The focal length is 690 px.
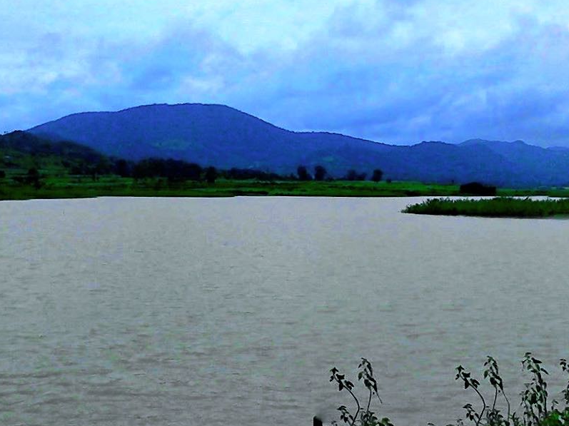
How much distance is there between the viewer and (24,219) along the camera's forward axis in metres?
76.7

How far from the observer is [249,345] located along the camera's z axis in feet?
58.1

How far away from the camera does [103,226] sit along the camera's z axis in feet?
216

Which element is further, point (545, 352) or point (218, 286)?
point (218, 286)

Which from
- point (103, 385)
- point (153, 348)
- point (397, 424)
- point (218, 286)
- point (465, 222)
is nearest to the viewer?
point (397, 424)

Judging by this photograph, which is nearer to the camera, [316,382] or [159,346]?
[316,382]

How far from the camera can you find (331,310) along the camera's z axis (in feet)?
75.6

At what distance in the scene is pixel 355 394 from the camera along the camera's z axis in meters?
13.8

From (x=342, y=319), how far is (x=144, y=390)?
8935 mm

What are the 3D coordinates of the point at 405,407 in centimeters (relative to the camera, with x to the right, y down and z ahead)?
(224, 362, 1271)

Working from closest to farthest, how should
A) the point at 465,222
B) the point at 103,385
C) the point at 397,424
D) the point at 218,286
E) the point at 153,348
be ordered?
the point at 397,424
the point at 103,385
the point at 153,348
the point at 218,286
the point at 465,222

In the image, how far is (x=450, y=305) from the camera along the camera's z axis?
23.9m

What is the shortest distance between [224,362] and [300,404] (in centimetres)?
349

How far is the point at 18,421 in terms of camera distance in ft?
39.1

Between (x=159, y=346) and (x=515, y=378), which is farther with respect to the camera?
(x=159, y=346)

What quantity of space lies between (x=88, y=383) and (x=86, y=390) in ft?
1.59

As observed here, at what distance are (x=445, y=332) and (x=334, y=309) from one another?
15.4 ft

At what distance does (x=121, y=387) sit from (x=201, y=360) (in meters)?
2.59

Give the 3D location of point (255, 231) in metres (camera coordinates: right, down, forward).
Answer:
(-2.51, 1.64, 60.77)

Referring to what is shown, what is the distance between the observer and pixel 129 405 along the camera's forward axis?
505 inches

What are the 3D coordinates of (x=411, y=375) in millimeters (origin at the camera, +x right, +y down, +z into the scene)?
(2757, 3532, 14862)

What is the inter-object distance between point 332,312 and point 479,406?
10.0 m

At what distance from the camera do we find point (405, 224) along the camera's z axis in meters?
70.3
